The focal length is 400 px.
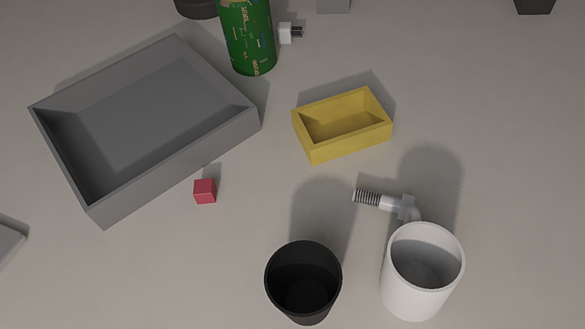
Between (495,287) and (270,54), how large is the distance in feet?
1.498

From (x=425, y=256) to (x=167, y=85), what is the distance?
486 millimetres

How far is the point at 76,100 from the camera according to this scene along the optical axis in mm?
645

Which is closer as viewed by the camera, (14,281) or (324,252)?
(324,252)

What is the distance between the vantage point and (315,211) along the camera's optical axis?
1.693 ft

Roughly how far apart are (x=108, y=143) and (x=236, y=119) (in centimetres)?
21.1

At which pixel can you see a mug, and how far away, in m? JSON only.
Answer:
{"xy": [421, 267], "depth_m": 0.457}

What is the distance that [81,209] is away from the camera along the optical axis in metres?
0.548

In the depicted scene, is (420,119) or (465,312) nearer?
(465,312)

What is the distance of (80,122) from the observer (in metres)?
0.644

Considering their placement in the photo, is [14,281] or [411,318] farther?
[14,281]

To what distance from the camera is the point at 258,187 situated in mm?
546

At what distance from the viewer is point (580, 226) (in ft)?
1.553

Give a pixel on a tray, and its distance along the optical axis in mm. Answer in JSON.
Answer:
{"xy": [142, 126], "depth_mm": 627}

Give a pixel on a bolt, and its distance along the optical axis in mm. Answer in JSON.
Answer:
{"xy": [384, 201], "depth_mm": 488}

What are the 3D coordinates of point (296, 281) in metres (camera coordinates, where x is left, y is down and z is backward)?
(-0.005, 0.132, -0.458)

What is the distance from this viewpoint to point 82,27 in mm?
810

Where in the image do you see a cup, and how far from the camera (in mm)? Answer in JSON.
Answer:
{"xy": [303, 281], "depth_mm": 459}

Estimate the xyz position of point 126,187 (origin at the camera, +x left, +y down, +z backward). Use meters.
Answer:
(0.207, 0.029, -0.504)

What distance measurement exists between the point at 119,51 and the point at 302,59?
13.60 inches

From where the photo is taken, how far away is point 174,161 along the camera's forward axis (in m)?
0.530
